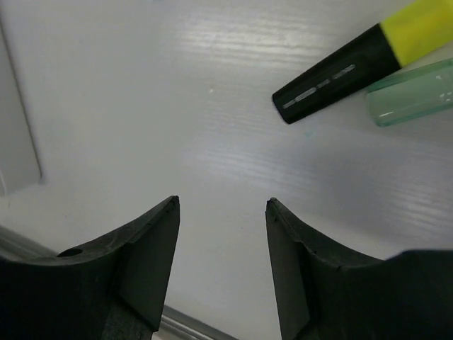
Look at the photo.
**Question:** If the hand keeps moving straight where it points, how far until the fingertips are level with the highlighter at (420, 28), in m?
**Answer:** 0.058 metres

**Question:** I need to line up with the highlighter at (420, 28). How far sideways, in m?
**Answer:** Right by 0.097 metres

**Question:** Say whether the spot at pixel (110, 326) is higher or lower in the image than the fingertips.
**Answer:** Lower

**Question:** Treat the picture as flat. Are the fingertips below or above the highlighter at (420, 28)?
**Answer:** Below

